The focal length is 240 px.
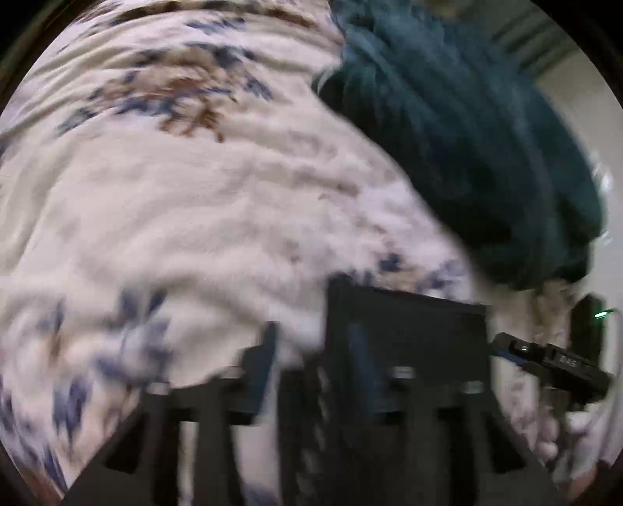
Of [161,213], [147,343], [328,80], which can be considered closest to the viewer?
[147,343]

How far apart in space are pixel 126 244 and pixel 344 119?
0.262 metres

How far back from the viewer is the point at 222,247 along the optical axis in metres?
0.156

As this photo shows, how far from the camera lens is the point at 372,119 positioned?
24.1 centimetres

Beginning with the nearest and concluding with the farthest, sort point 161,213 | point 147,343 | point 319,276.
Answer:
1. point 147,343
2. point 161,213
3. point 319,276

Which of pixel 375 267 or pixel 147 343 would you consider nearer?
pixel 147 343

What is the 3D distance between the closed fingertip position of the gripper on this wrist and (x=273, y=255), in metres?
0.065

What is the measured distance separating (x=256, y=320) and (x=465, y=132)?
0.319m

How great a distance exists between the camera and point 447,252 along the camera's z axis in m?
0.258

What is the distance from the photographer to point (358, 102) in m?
0.234

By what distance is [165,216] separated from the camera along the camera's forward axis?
143 mm

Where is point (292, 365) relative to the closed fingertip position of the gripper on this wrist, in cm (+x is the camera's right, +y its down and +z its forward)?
(-1.5, 3.5, 2.4)

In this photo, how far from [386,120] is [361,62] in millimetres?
137

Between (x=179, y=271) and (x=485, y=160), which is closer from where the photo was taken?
(x=179, y=271)

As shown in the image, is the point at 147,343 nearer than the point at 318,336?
Yes

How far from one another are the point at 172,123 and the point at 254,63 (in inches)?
5.78

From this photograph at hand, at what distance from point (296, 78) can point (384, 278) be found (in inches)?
10.62

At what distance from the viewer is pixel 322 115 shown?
0.771 feet

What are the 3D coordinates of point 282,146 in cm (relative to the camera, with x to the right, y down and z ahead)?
(-2.9, -11.0, 20.2)

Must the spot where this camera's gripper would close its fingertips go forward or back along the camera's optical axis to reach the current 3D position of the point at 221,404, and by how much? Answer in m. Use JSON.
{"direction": "back", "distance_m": 0.072}

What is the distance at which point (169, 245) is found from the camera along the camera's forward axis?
14.0 cm

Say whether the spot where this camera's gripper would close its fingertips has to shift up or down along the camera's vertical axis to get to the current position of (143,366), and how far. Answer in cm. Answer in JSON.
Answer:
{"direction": "down", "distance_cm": 2.9}

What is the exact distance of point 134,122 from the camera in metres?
0.144

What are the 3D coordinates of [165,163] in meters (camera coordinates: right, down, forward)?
(-0.120, -0.081, 0.151)

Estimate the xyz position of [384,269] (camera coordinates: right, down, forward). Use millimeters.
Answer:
(63, 5, 210)

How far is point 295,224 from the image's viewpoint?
0.186 meters

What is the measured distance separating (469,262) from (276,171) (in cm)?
27.0
